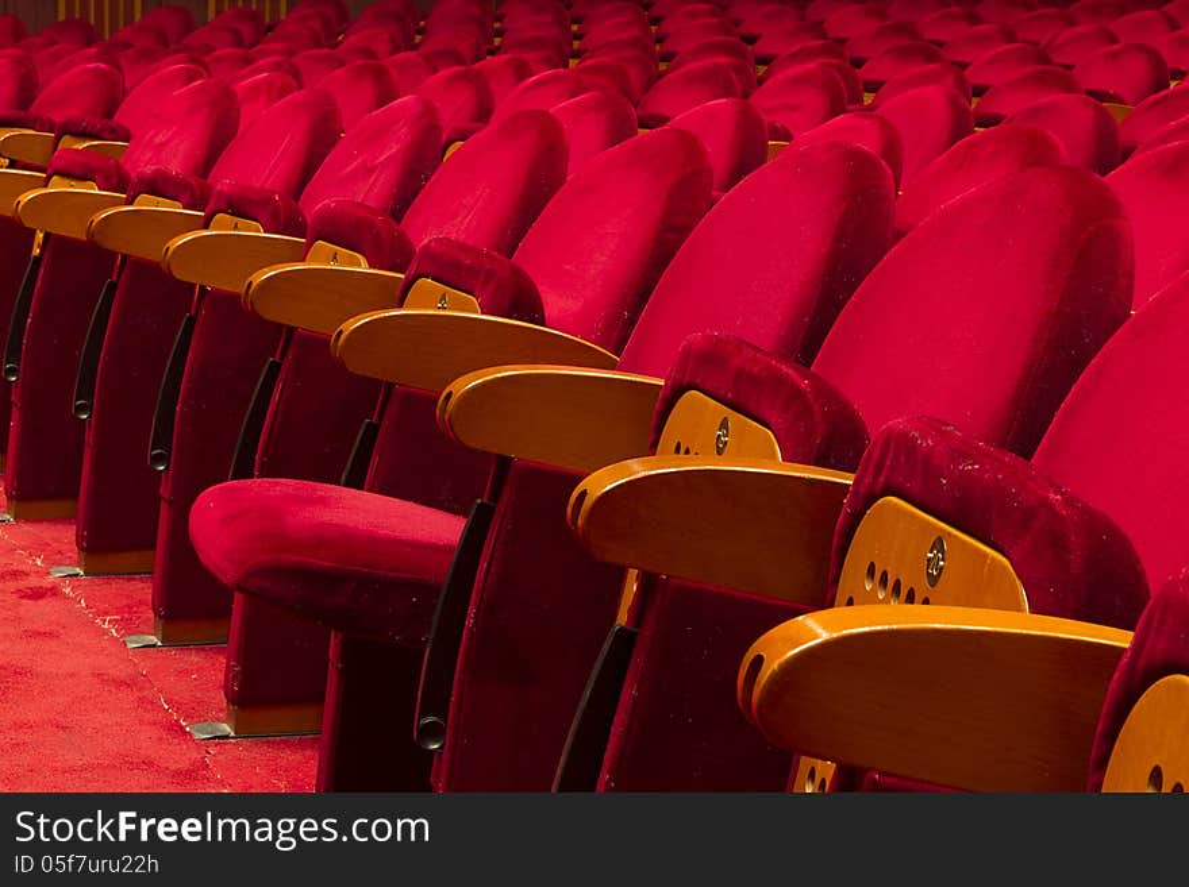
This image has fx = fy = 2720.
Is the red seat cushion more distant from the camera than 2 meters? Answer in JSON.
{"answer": true}
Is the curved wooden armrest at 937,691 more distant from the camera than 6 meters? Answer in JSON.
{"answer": false}
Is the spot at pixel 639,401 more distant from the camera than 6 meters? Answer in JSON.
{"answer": false}
